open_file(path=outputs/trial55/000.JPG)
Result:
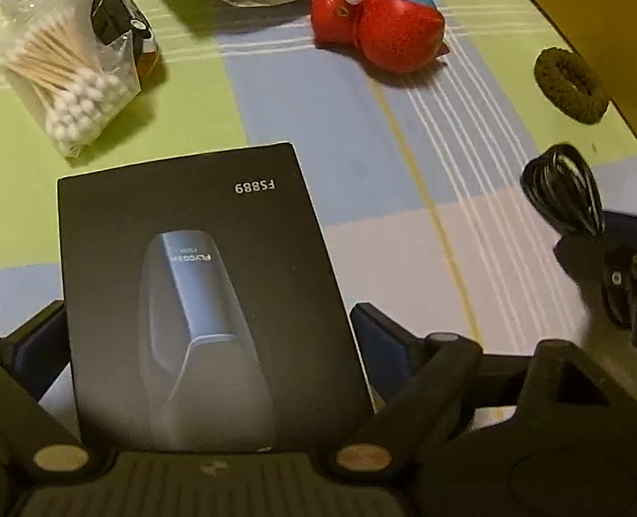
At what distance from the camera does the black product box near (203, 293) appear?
13.4 centimeters.

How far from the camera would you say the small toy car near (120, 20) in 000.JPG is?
20.3 centimeters.

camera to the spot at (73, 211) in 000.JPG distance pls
13.9 centimeters.

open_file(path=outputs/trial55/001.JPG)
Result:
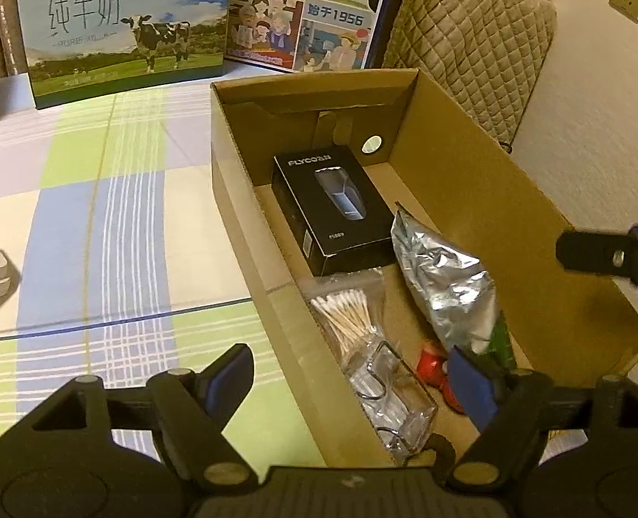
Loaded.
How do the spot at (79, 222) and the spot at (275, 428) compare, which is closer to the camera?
The spot at (275, 428).

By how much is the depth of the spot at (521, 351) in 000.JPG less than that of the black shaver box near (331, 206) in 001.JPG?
16.7 centimeters.

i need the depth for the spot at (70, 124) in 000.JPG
18.5 centimeters.

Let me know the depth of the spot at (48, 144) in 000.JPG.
19.9 centimeters.

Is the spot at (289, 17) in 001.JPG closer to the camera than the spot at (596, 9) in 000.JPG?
No.

